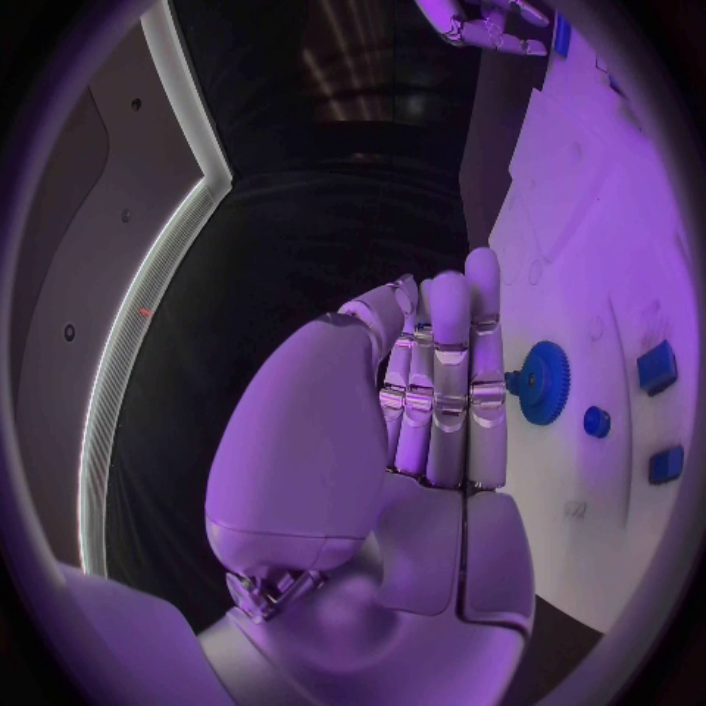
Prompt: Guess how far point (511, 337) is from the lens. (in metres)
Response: 0.208 metres

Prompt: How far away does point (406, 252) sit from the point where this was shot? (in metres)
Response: 0.744 metres

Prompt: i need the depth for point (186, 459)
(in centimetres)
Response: 56.3 centimetres

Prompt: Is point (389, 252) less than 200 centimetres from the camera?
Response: yes

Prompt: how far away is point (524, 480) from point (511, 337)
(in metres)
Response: 0.138 metres

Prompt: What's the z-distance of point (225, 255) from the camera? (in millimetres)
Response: 861 millimetres

